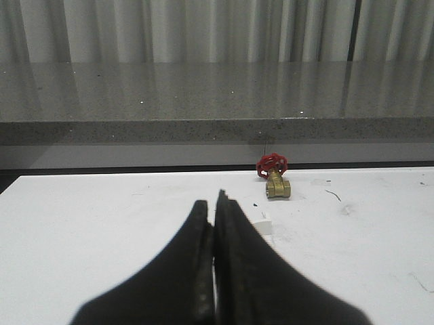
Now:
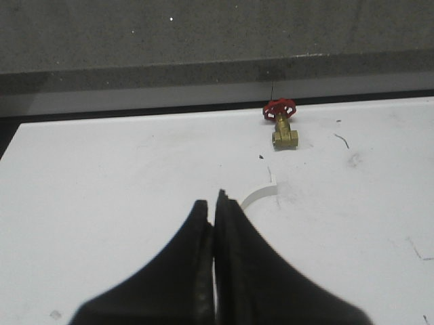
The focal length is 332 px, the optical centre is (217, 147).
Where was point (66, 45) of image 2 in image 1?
[80, 108]
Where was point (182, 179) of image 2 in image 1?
[174, 219]
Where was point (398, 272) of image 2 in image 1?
[404, 303]
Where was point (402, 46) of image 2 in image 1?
[378, 115]
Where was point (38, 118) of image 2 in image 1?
[38, 170]
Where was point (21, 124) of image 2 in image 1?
[20, 176]
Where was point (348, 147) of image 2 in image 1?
[339, 200]
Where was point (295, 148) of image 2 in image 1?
[288, 199]
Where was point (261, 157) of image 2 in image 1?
[255, 205]
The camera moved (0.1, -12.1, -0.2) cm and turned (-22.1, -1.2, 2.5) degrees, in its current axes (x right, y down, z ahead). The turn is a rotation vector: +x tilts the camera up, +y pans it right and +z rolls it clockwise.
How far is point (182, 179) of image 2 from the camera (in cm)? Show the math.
In image 1: (174, 219)
Lens distortion: small
With the camera's turn undone = (174, 219) rotated by (22.1, 1.2, -2.5) degrees = (182, 91)
Shift in y = 91 - 179 = -88 px
Pixels from centre = 91 - 147 = -56 px
Depth = (focal length * move down - pixels from centre * move ahead) / shift = (332 * (-12.1) - (-56) * (-0.2)) / (-88) = (-4017.2 - 11.2) / (-88) = -4028.4 / (-88) = 45.8 cm
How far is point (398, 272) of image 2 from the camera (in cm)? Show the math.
In image 1: (404, 303)
Lens distortion: small
With the camera's turn undone = (404, 303) rotated by (22.1, 1.2, -2.5) degrees = (399, 158)
Shift in y = 158 - 272 = -114 px
Pixels from centre = 158 - 147 = 11 px
Depth = (focal length * move down - pixels from centre * move ahead) / shift = (332 * (-12.1) - 11 * (-0.2)) / (-114) = (-4017.2 - (-2.2)) / (-114) = -4015 / (-114) = 35.2 cm
